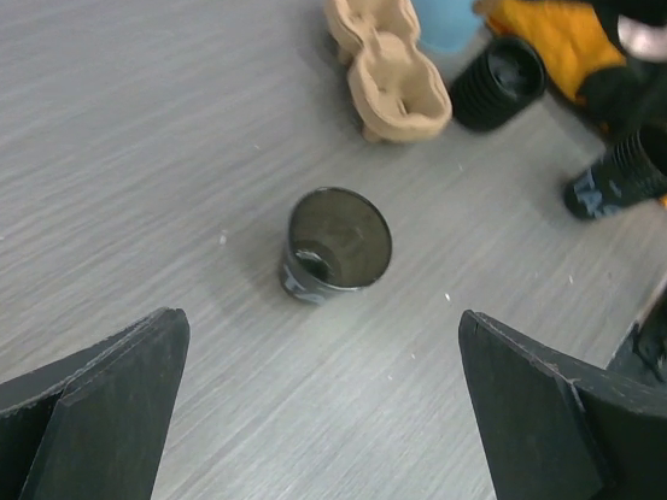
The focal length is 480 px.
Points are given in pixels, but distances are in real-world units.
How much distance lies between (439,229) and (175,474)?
35.8 centimetres

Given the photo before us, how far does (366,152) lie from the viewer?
0.540 metres

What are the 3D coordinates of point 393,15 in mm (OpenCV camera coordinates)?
(72, -281, 570)

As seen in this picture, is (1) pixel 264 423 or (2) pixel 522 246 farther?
(2) pixel 522 246

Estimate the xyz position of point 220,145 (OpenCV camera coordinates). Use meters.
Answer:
(-0.114, -0.105, 0.477)

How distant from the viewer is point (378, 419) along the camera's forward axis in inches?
16.80

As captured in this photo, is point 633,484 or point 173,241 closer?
point 633,484

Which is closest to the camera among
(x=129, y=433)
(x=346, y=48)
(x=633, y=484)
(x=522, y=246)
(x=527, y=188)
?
(x=633, y=484)

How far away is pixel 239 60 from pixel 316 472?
0.428 m

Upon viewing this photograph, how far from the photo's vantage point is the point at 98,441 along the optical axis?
9.1 centimetres

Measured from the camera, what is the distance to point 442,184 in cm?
56.2

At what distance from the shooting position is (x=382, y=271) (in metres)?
0.373

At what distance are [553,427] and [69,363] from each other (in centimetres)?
9.7

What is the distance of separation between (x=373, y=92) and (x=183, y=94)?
0.193 m

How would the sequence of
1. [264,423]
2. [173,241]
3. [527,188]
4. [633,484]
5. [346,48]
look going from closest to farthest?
[633,484], [264,423], [173,241], [346,48], [527,188]

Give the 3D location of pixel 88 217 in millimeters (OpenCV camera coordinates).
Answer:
(-210, -28, 405)

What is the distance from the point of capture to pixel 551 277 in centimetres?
56.9

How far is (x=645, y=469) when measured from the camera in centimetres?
6.3

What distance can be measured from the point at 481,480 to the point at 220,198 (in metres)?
0.366

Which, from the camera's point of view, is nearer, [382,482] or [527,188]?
[382,482]

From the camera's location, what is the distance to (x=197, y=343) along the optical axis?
39.6 cm

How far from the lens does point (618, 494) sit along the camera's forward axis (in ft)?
0.226

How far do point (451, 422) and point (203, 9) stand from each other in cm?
51.6
